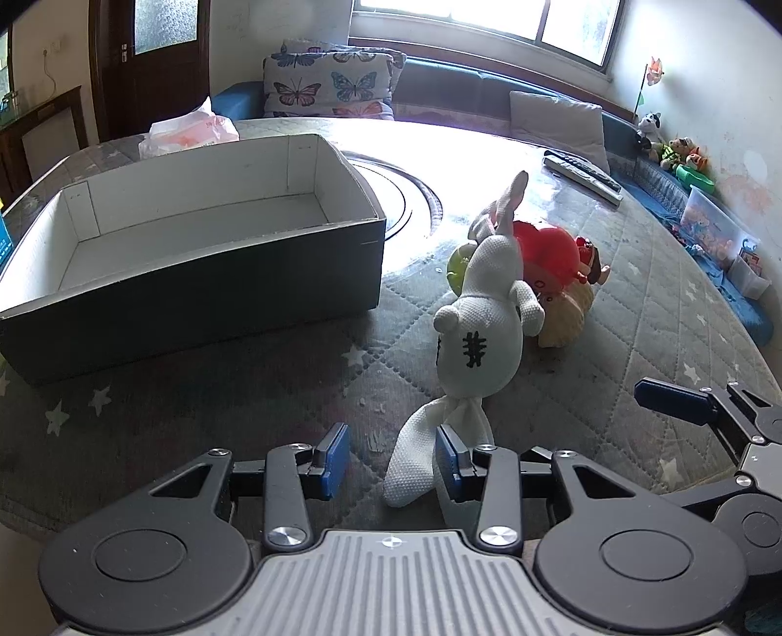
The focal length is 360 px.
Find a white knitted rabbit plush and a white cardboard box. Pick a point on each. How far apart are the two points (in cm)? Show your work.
White knitted rabbit plush: pixel (482, 332), depth ~ 18.4 cm
White cardboard box: pixel (286, 250), depth ~ 18.5 cm
Difference in the image plane ~ 11.2 cm
Depth difference = 18.5 - 18.4 = 0.1 cm
Straight-line distance = sqrt(difference in the image plane**2 + depth difference**2) = sqrt(11.2**2 + 0.1**2) = 11.2 cm
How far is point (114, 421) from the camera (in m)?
0.17
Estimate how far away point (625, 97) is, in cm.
178.2
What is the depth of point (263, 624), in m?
0.04
